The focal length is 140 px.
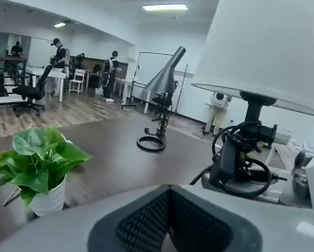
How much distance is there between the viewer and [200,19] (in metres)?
3.28

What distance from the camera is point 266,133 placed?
129mm

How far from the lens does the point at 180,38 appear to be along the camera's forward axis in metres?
3.79

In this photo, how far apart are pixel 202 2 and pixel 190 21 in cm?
91.8

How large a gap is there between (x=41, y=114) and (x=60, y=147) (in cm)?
274.4

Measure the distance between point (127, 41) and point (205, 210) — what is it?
16.196 ft

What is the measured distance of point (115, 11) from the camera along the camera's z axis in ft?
10.84

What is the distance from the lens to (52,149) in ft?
0.76

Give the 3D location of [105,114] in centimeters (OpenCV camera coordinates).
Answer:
(-114.2, -25.3, 306.7)

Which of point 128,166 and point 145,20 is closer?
point 128,166

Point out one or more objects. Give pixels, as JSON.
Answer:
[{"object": "lamp", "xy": [268, 31]}]

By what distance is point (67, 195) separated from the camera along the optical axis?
1.039 ft

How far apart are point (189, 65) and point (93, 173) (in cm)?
407.3

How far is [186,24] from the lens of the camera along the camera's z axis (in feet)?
11.78

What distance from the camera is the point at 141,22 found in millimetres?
4103

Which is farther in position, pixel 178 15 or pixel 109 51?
pixel 109 51

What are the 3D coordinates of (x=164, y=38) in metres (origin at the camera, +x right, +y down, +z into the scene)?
(0.225, -2.749, 3.993)

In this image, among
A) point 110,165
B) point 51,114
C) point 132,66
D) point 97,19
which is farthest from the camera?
point 132,66
